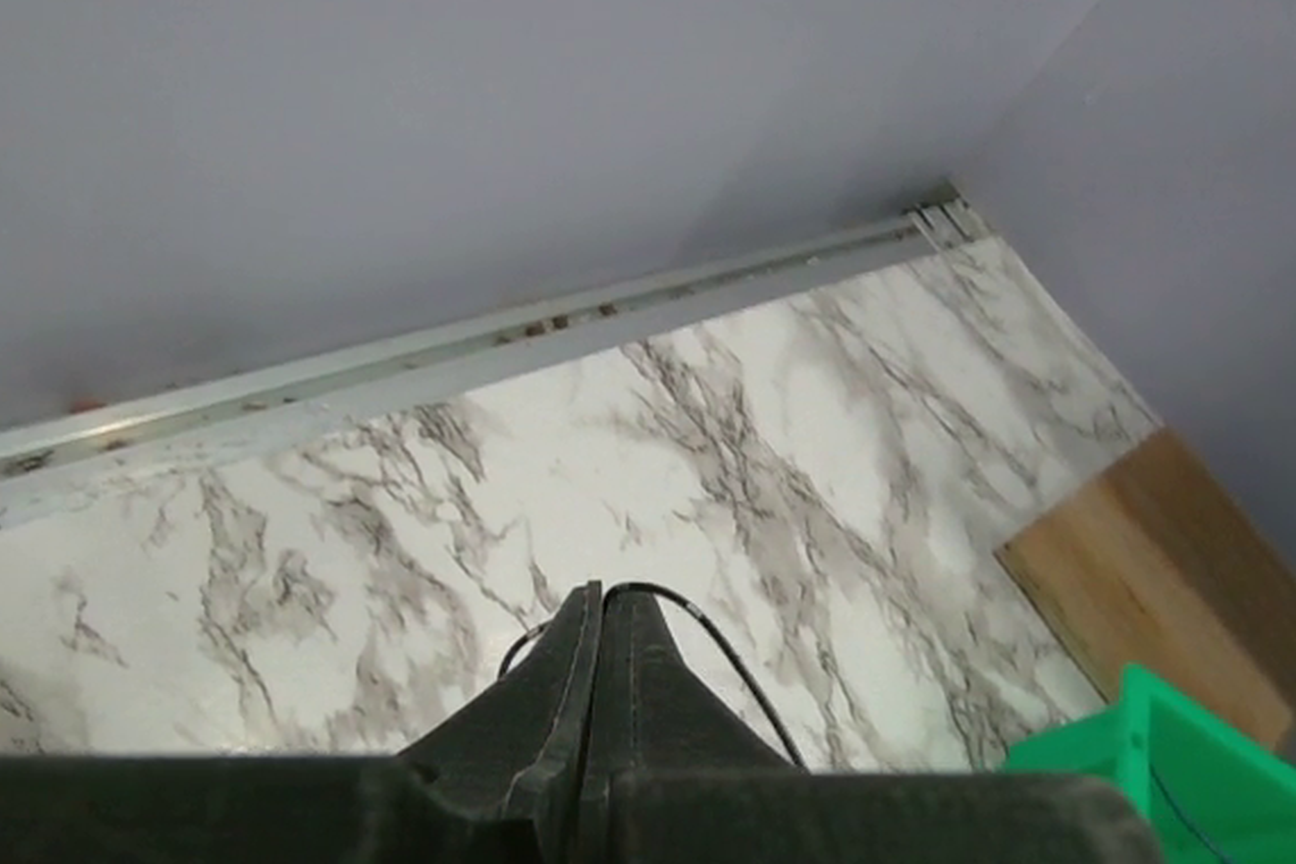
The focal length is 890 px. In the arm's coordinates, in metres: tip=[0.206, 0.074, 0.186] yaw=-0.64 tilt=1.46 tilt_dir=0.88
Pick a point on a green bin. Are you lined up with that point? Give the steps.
Green bin: pixel (1278, 826)
Going straight down, the gripper lands at: (411, 831)
Gap right in the picture ≈ 0.348 m
Gap up in the picture ≈ 0.021 m
Picture right, in the arm's axes = (cos(yaw), sin(yaw)) = (cos(-0.64), sin(-0.64)) = (0.802, -0.597)
Picture up, in the arm's axes = (-sin(yaw), cos(yaw)) = (0.597, 0.802)
Move = gap right × picture right + gap up × picture up = 0.348 × (0.802, -0.597) + 0.021 × (0.597, 0.802) = (0.292, -0.191) m
Target = tip + move = (0.206, 0.074) + (0.292, -0.191) = (0.498, -0.117) m
Distance to move = √(0.292² + (-0.191)²) = 0.349 m
Lined up (within 0.02 m)? 0.349 ≥ 0.02, so no
